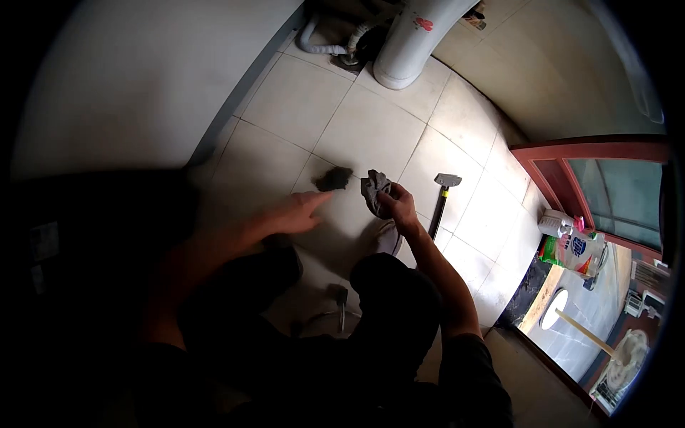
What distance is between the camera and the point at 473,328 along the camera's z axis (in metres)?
0.316

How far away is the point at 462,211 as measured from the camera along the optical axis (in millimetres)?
751

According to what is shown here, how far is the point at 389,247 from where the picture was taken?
0.705m

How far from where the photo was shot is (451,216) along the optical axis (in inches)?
29.69

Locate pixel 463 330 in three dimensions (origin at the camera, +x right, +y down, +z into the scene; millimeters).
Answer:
(220, 211, 308)

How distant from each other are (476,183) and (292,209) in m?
0.726

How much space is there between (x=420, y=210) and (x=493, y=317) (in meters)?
0.771

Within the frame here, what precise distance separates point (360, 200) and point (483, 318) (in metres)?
0.889

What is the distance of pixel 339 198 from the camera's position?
2.422ft

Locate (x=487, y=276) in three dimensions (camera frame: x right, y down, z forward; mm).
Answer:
(671, 287, 813)

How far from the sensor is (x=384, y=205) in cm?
52.5

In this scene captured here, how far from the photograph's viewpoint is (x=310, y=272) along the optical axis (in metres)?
0.788

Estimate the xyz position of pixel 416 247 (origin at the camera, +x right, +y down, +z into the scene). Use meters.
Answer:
(0.172, 0.077, 0.482)

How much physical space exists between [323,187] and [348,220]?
0.461 ft

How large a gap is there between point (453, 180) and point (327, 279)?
1.966 ft

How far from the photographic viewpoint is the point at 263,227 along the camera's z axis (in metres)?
0.341

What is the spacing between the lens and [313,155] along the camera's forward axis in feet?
2.332

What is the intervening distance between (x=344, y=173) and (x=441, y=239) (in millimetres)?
438
